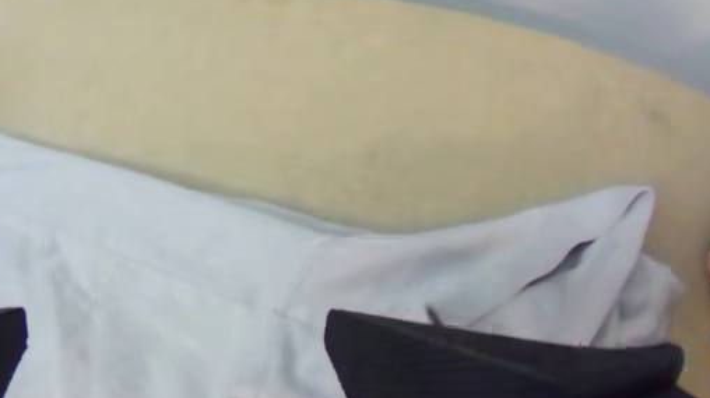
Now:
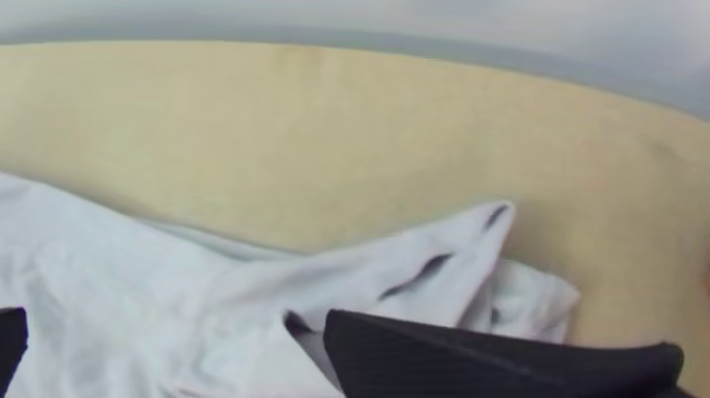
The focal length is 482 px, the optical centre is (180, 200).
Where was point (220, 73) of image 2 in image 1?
[184, 12]
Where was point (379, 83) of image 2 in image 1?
[357, 27]
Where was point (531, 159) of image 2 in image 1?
[523, 118]
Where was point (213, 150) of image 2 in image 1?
[171, 91]
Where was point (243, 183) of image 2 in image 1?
[202, 127]
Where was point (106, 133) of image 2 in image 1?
[59, 74]
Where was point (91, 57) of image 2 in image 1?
out of view
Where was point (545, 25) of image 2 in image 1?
out of view
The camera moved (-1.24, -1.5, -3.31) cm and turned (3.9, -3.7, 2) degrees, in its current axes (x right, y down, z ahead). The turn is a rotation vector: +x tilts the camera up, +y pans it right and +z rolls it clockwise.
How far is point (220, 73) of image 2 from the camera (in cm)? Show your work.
Same point in image 1: (184, 12)
Lens distortion: too large to triangulate
Depth by eye ≈ 39.8 cm
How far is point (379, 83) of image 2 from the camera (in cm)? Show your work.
Same point in image 1: (357, 27)
Lens distortion: too large to triangulate
Depth by eye ≈ 33.2 cm
